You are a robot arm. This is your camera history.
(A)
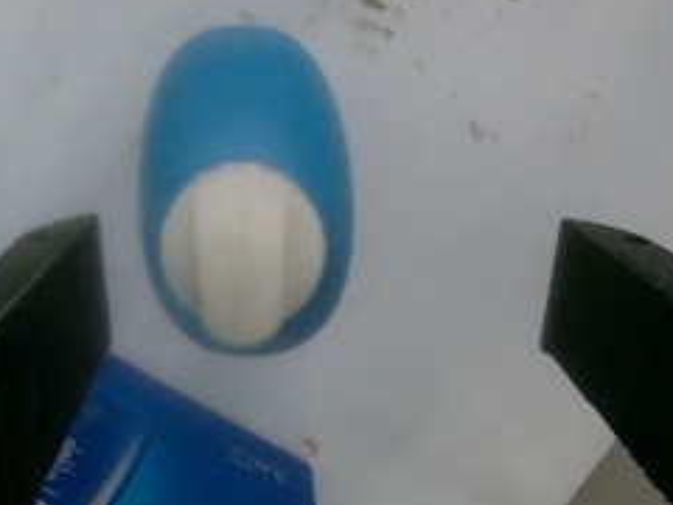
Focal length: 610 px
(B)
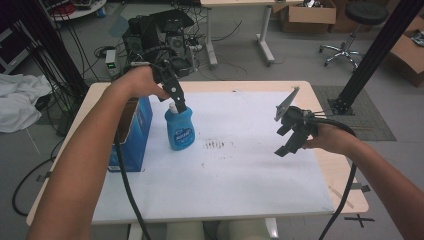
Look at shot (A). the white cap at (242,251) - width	33 mm
